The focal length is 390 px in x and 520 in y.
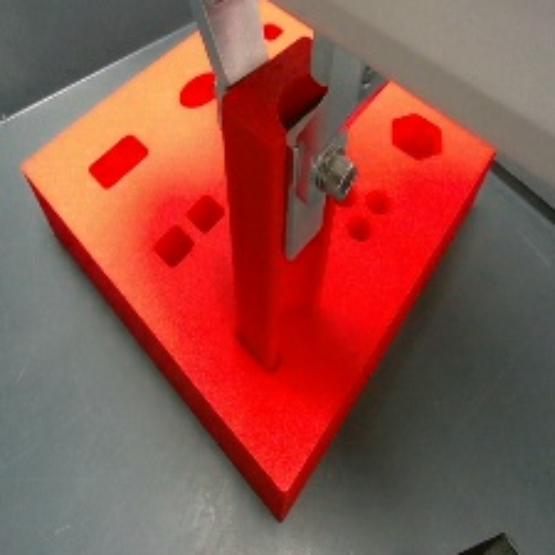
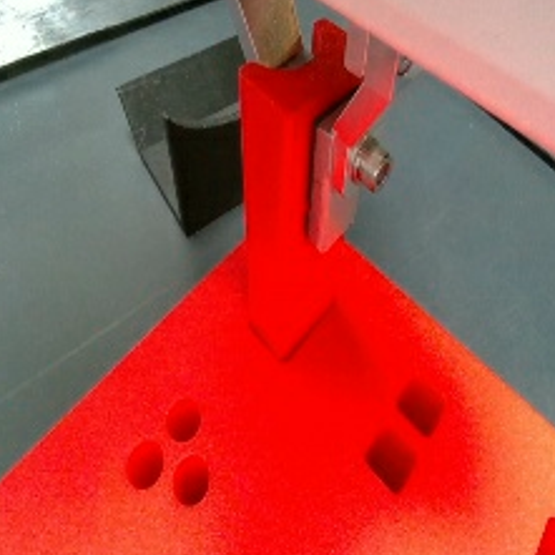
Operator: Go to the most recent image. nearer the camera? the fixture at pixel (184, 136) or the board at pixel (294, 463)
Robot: Weighing the fixture at pixel (184, 136) against the board at pixel (294, 463) for camera distance, the nearer is the board.
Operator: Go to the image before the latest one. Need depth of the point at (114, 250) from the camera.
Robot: The range from the camera to the point at (114, 250) is 21.4 cm.
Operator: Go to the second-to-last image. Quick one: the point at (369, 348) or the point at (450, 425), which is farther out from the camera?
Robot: For the point at (450, 425) versus the point at (369, 348), the deeper object is the point at (450, 425).
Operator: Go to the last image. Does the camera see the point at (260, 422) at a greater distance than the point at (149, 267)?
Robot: no
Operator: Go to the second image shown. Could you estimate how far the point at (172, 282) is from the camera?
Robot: The image puts the point at (172, 282) at a depth of 26.6 cm.
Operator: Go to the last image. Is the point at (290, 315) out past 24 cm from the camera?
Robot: no
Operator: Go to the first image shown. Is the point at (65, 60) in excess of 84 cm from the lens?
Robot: no
